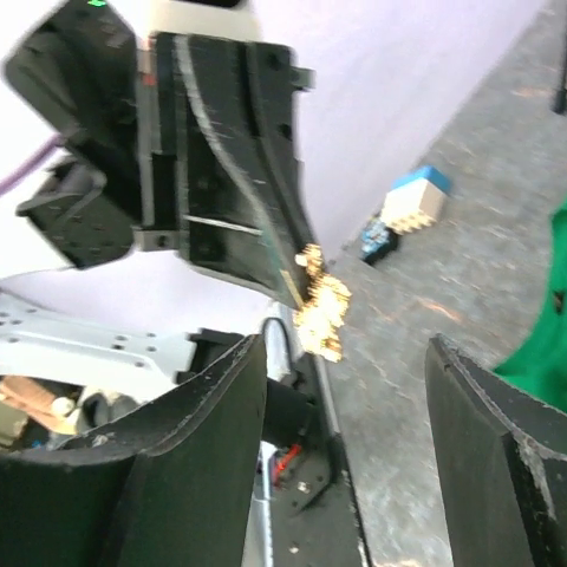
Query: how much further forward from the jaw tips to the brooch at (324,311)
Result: About 0.9 inches along the axis.
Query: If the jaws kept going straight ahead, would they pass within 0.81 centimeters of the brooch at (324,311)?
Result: no
